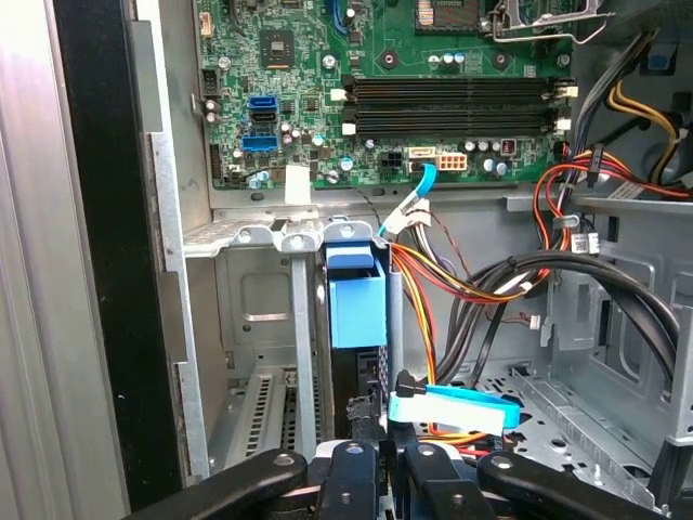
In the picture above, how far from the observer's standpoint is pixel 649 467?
0.754 feet

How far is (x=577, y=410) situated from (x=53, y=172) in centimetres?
39.4

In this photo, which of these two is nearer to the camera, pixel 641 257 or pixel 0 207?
pixel 641 257

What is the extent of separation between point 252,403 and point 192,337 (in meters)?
0.140

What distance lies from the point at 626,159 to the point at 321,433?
30.3cm

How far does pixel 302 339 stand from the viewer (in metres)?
0.167

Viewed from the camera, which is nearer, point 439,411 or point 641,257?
point 439,411

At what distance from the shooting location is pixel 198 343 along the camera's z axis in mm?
243

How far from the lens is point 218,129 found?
0.280 m

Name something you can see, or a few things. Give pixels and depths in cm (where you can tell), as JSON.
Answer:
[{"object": "bay rail", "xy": [255, 232], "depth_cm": 15.2}, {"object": "ribbon cable", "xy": [455, 410]}, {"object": "disk", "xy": [356, 309], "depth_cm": 16.2}]

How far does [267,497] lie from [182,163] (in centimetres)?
18.7

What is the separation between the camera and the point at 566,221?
280 millimetres

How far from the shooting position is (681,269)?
21.4 cm

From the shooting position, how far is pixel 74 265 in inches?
11.94

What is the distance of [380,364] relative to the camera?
172mm

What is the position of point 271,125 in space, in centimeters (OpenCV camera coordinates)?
(-4.9, -9.2, 28.1)

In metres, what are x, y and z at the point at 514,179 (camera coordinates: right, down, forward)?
(0.120, -0.061, 0.304)

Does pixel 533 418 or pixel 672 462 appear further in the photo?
pixel 533 418
